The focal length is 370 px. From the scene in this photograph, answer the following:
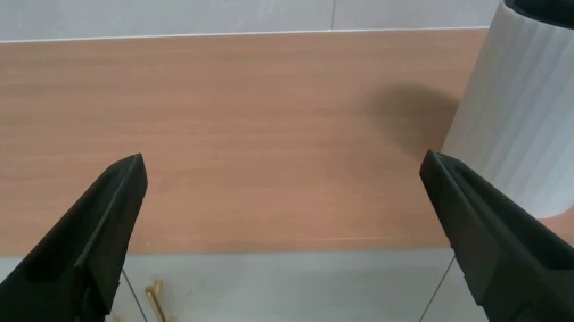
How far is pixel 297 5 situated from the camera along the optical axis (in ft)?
2.678

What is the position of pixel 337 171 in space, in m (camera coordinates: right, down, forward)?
(0.063, 0.014, 0.480)

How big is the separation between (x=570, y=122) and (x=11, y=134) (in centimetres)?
69.0

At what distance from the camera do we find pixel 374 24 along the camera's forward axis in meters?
0.862

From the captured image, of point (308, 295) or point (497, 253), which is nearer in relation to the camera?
point (497, 253)

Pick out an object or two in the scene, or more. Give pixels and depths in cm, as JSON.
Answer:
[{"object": "holder", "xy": [544, 98], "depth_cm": 35.2}]

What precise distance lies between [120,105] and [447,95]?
0.543 metres

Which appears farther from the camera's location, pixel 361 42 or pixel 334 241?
pixel 361 42

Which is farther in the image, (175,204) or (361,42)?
(361,42)

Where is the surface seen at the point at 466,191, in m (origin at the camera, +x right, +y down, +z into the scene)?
(0.051, 0.009, 0.108)

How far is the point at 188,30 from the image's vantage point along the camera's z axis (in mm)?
823

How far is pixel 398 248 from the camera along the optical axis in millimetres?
402

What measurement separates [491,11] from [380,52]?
0.993ft

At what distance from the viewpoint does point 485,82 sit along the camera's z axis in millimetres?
395

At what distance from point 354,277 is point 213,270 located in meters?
0.174

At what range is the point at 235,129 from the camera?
1.787 feet

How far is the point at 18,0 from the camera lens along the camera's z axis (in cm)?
74.3

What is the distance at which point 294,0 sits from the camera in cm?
81.1
